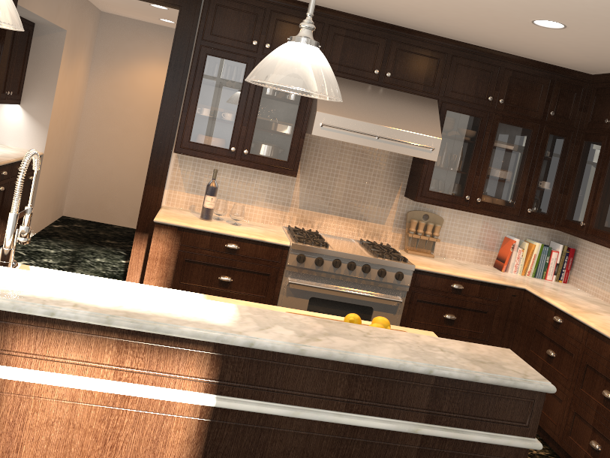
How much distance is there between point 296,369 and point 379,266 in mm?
2811

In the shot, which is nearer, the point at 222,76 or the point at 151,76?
the point at 222,76

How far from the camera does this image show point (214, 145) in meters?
4.78

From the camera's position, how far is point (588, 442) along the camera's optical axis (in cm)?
396

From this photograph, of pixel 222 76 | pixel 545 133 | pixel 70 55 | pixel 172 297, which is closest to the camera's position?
pixel 172 297

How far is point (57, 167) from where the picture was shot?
7564 millimetres

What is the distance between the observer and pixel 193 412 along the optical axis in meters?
1.93

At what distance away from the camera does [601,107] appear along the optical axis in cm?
489

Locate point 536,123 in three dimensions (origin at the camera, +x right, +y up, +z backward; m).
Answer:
(1.81, 0.82, -5.06)

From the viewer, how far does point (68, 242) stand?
7152 millimetres

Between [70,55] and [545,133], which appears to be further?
[70,55]

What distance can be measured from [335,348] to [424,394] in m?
0.32

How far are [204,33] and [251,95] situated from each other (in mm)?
545

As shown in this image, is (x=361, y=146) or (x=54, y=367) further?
(x=361, y=146)

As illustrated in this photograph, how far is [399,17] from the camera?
447 centimetres

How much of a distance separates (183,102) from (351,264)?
1654 millimetres

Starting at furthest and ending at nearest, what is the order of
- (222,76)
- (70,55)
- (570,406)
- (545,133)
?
(70,55)
(545,133)
(222,76)
(570,406)

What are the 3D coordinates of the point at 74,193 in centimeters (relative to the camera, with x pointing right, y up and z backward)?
(-289, 45, -844)

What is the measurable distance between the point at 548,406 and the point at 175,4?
3858 mm

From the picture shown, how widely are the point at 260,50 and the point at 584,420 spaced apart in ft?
10.6

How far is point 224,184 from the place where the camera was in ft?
16.8

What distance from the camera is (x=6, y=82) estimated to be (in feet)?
20.1

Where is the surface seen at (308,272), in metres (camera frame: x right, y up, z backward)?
(0.03, -0.30, -4.67)
